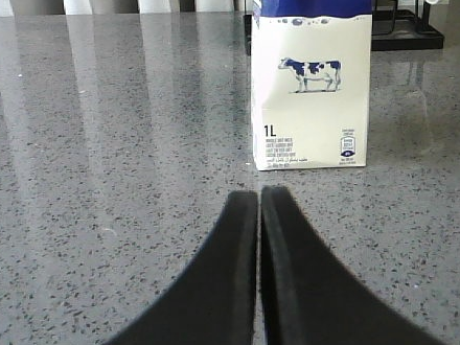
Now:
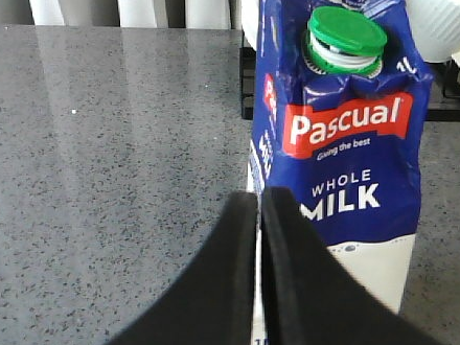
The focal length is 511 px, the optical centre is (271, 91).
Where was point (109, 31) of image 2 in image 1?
[130, 15]
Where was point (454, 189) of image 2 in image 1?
[425, 82]
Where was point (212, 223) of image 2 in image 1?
[227, 106]
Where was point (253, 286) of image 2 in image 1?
on the gripper
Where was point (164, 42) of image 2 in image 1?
[178, 18]
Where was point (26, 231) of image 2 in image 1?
[78, 116]
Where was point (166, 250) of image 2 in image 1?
[191, 120]
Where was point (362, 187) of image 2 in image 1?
out of view
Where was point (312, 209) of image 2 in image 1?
out of view
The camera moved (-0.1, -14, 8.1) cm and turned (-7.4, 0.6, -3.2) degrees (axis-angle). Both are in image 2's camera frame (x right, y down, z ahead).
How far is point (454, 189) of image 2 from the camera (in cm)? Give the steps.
In image 1: (425, 82)
Lens distortion: small
Corrected for the turn = (425, 82) rotated by (7.4, -0.6, 3.2) degrees = (423, 24)
Shift in y = 24 − 189 = -165 px
Pixels from centre = 24 − 91 = -67 px
Depth = (focal length × move down − pixels from centre × move ahead) / shift = (511 × (-14) − (-67) × 8.1) / (-165) = (-7154 − (-542.7)) / (-165) = -6611.3 / (-165) = 40.1 cm
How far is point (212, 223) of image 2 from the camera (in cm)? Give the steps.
In image 1: (227, 106)
Lens distortion: small
Corrected for the turn = (227, 106) rotated by (7.4, -0.6, 3.2) degrees = (222, 37)
Shift in y = 37 − 223 = -186 px
Pixels from centre = 37 − 91 = -54 px
Depth = (focal length × move down − pixels from centre × move ahead) / shift = (511 × (-14) − (-54) × 8.1) / (-186) = (-7154 − (-437.4)) / (-186) = -6716.6 / (-186) = 36.1 cm
